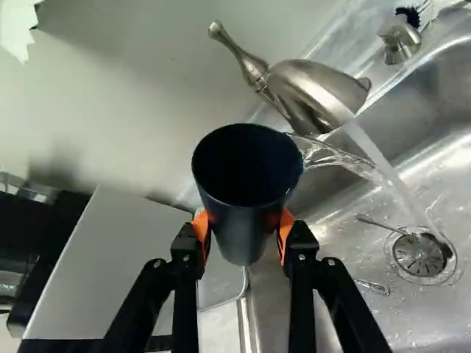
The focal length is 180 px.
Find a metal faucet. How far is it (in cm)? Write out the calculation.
Position in the image: (398, 48)
Edges: (384, 23), (409, 57)
Span in pixels = √((409 - 384)² + (57 - 23)²) = 42 px
Physical span ≈ 7.1 cm
Depth = focal length × physical span / span in pixels = 180 × 7.1 / 42 = 30.4 cm
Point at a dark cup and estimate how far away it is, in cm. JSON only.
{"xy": [246, 165], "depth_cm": 14.1}
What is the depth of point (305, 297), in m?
0.099
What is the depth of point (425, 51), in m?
0.269
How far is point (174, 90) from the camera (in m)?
0.405
